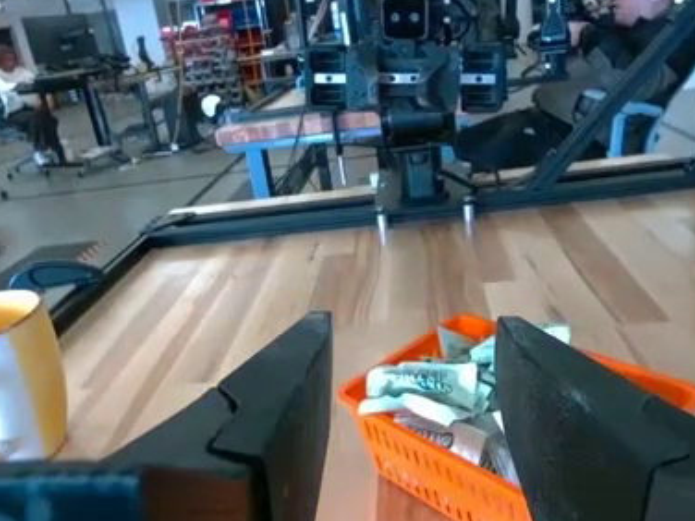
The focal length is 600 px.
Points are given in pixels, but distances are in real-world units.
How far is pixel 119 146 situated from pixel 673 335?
4.493m

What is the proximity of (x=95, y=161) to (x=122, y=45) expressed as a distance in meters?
0.891

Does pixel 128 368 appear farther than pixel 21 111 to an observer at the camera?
No

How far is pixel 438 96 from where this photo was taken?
559mm

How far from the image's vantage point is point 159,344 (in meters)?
0.551

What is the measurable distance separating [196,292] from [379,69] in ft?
0.985

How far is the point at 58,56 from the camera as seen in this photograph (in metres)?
4.196

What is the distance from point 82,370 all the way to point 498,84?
455 millimetres

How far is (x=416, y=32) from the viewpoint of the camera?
56.1 centimetres

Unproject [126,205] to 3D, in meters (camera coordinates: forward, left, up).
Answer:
(3.562, 1.297, 0.323)

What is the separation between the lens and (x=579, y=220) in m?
0.648

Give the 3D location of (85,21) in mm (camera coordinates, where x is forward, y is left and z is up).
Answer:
(4169, 1820, 1671)

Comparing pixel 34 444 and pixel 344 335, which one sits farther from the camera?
pixel 344 335

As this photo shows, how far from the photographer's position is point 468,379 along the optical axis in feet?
1.036

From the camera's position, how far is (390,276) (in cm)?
59.8

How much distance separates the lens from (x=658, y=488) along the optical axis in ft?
0.197

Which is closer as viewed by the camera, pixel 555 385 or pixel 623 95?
pixel 555 385

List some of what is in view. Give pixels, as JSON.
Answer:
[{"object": "person", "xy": [642, 8]}]
